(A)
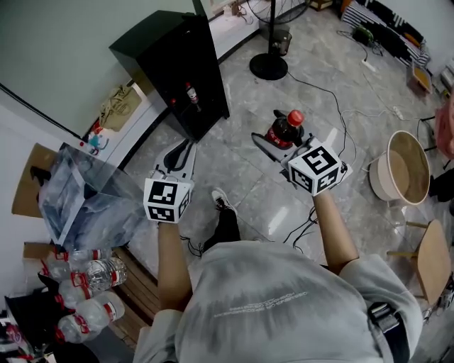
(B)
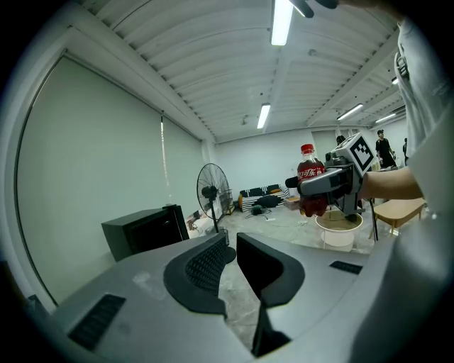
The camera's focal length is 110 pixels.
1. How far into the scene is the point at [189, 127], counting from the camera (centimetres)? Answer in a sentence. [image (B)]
The camera is separated from the point at [189, 127] by 234 centimetres.
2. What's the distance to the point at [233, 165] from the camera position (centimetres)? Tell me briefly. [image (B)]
The point at [233, 165] sits 403 centimetres from the camera.
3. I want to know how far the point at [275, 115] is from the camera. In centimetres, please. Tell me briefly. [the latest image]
The point at [275, 115] sits 280 centimetres from the camera.
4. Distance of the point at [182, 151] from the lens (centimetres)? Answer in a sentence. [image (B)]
The point at [182, 151] has a depth from the camera of 209 centimetres.
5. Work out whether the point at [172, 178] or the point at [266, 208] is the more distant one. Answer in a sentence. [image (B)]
Of the point at [172, 178] and the point at [266, 208], the one sitting further away is the point at [266, 208].
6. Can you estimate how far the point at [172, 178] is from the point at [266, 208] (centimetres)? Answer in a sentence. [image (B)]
The actual distance between the point at [266, 208] and the point at [172, 178] is close to 274 centimetres.
